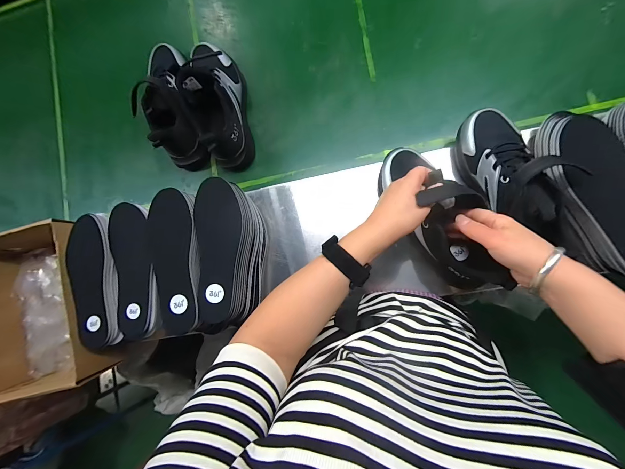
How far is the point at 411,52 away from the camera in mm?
489

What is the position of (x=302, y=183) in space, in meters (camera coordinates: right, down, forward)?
(-0.017, -0.087, 0.470)

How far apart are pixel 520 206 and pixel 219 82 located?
492 millimetres

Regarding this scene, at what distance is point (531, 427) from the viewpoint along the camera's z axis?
0.585 feet

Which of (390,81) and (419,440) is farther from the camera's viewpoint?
(390,81)

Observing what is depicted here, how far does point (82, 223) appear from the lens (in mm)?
430

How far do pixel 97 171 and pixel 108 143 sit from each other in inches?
2.39

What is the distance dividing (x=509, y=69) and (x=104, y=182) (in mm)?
775

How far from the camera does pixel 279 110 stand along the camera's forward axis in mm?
522

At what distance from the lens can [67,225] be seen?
425mm

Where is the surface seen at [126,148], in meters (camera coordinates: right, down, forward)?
(-0.377, -0.175, 0.552)

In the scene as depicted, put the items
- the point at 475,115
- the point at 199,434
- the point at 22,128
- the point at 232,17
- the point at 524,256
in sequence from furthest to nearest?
the point at 22,128
the point at 232,17
the point at 475,115
the point at 524,256
the point at 199,434

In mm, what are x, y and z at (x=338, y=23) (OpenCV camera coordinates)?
(49, -395, 509)

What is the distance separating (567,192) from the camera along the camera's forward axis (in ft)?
1.202

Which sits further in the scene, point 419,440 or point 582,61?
point 582,61

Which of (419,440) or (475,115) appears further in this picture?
(475,115)

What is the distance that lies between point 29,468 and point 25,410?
460mm

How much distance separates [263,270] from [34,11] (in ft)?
3.445

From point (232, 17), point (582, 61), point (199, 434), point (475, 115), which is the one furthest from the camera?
point (232, 17)

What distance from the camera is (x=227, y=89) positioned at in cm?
47.6

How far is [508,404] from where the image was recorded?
0.654ft

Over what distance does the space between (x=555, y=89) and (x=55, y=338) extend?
97.6 centimetres

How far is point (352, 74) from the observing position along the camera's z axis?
503 mm
